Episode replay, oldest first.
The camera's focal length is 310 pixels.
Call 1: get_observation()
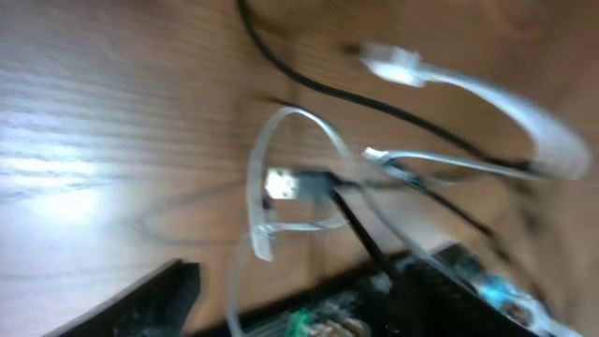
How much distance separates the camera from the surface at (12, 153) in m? 0.140 m
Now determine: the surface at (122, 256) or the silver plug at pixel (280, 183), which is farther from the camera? The silver plug at pixel (280, 183)
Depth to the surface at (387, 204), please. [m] 0.432 m
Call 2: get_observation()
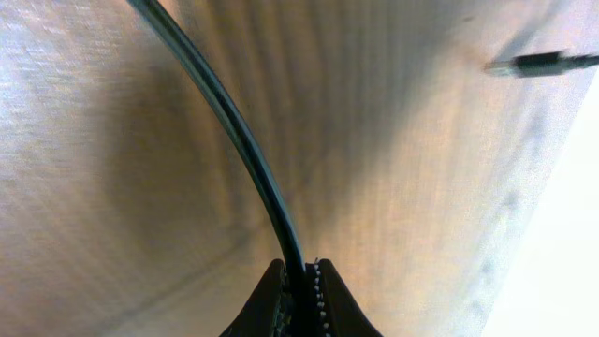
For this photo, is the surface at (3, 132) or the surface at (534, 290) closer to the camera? The surface at (3, 132)
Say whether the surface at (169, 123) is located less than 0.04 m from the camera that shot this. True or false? False
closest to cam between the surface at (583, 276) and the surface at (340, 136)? The surface at (340, 136)
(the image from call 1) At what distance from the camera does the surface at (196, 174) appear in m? 0.208 m
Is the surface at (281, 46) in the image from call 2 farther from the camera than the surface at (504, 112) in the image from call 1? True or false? False
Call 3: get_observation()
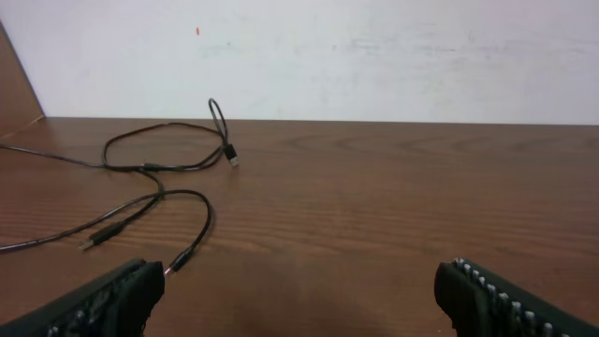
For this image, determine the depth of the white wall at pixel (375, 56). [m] 0.551 m
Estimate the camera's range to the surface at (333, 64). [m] 0.560 m
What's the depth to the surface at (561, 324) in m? 0.059 m
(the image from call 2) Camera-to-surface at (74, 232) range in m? 0.094 m
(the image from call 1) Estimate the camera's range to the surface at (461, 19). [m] 0.287 m
